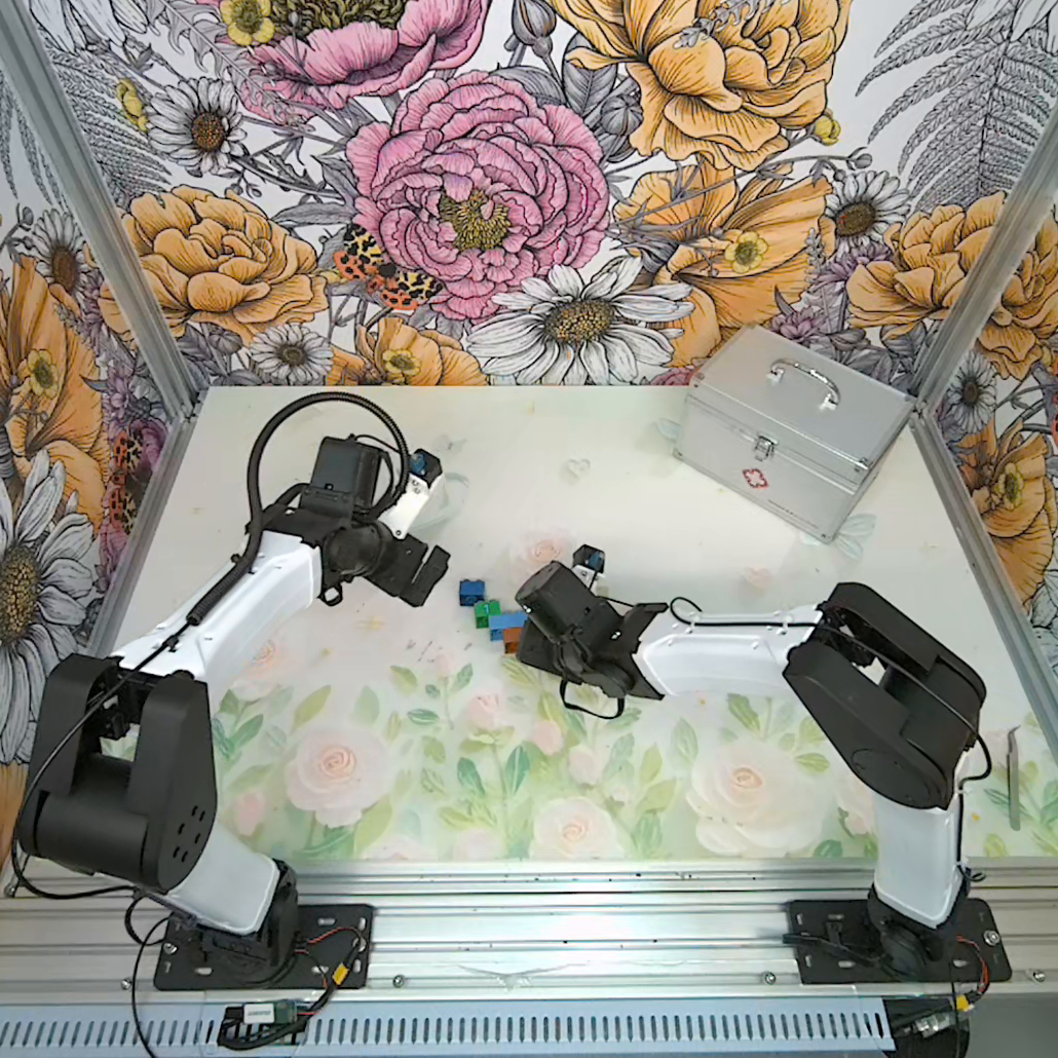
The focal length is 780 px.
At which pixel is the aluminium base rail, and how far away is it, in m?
(440, 928), 1.160 m
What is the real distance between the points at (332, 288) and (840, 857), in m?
0.95
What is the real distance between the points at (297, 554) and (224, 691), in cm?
12.9
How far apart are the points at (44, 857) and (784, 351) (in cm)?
97.9
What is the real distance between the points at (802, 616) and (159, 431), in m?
1.03
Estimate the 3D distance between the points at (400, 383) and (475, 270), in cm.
25.9
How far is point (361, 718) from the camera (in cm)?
90.8
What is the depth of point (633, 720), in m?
0.90
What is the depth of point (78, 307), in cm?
99.4
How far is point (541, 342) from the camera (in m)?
1.21
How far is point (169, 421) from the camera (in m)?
1.26
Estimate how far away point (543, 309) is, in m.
1.16
